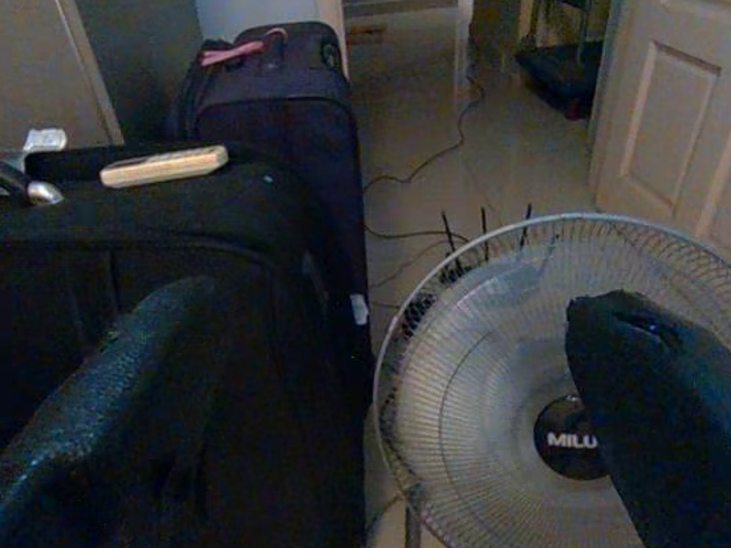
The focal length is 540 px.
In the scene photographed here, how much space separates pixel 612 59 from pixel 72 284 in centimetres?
127.3

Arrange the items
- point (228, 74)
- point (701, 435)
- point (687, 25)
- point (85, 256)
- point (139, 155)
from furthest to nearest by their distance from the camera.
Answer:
point (687, 25) > point (228, 74) > point (139, 155) > point (85, 256) > point (701, 435)

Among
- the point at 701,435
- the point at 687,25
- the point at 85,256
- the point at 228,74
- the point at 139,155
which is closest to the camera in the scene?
the point at 701,435

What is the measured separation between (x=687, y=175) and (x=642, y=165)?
138mm

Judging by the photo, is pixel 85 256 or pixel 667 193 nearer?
pixel 85 256

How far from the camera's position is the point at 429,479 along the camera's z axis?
0.642 metres

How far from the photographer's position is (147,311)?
0.262 ft

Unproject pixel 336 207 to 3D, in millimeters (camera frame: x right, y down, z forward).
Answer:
(-39, -87, 707)

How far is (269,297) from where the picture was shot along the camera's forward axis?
482mm

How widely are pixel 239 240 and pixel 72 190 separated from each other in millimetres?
210

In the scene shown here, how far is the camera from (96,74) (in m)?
0.648

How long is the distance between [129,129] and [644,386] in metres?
0.754

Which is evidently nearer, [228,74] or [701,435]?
[701,435]

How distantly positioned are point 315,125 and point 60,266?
1.070ft

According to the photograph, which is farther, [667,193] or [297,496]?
[667,193]

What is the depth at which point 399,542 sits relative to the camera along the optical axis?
31.79 inches

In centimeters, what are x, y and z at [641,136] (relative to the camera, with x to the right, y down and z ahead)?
(61.4, -30.8, 120.6)

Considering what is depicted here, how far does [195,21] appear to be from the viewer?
1.112 meters

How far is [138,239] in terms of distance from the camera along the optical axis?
452mm

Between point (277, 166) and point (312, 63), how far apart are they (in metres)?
0.217

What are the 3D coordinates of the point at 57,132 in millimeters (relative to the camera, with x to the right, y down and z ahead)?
(-370, -170, 636)

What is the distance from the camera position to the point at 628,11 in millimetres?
1190

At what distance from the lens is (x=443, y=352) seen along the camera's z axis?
61.1 cm
